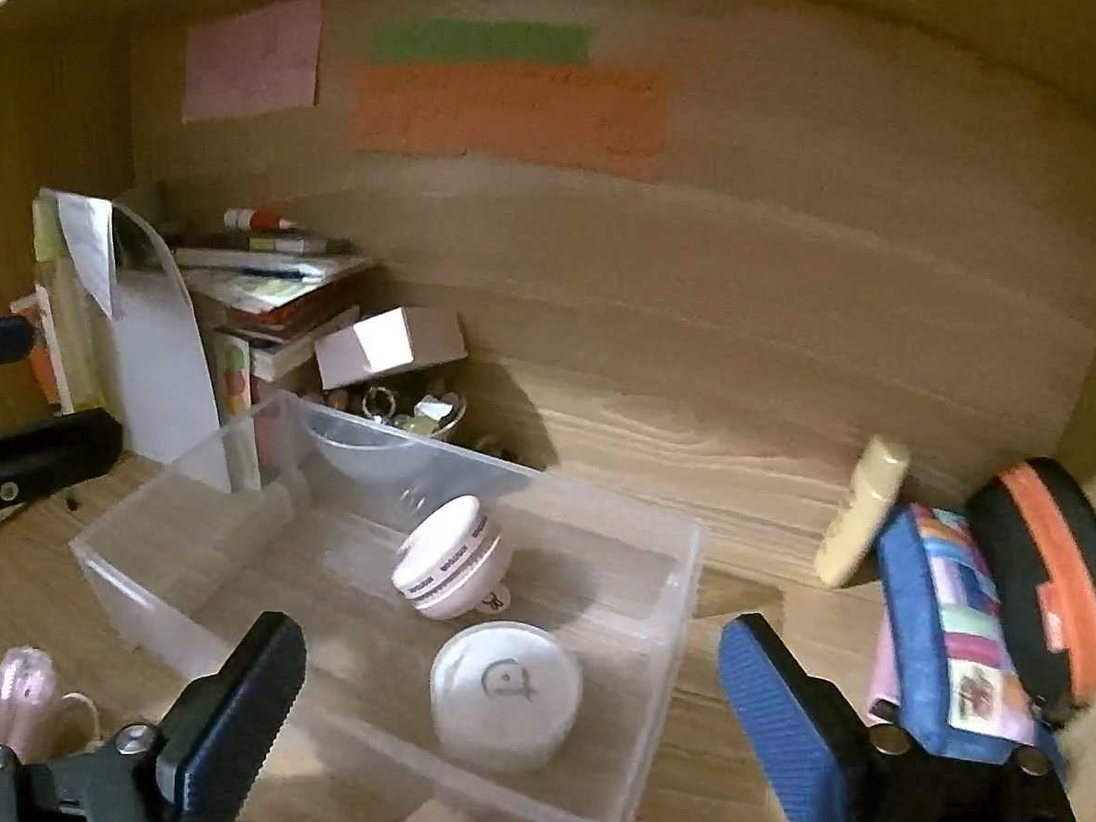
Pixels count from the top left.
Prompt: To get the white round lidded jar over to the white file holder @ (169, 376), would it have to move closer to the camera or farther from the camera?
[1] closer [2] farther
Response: [2]

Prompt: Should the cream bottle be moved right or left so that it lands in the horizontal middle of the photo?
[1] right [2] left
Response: [2]

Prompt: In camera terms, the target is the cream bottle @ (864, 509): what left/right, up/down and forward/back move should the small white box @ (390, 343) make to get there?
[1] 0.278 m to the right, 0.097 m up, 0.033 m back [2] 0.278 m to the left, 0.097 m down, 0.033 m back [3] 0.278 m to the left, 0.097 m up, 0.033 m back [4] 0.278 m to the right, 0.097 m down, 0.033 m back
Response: [4]

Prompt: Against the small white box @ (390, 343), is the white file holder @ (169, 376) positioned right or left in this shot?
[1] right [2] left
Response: [2]

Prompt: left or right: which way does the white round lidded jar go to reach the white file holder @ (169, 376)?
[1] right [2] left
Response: [2]

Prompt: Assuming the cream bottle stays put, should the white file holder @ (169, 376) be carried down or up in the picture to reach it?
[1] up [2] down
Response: [2]

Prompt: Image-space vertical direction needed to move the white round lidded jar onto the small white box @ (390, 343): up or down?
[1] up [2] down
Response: [1]

